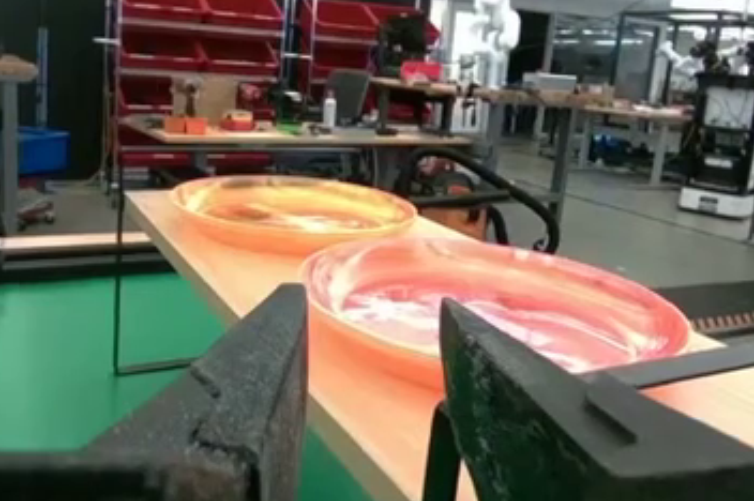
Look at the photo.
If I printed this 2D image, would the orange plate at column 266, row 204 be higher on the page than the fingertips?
yes

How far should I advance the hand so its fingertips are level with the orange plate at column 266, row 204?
36.3 centimetres

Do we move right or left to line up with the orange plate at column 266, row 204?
left

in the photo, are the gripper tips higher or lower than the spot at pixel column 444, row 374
higher

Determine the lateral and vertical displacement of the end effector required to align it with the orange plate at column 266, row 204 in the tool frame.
left by 3.4 centimetres / down by 12.7 centimetres

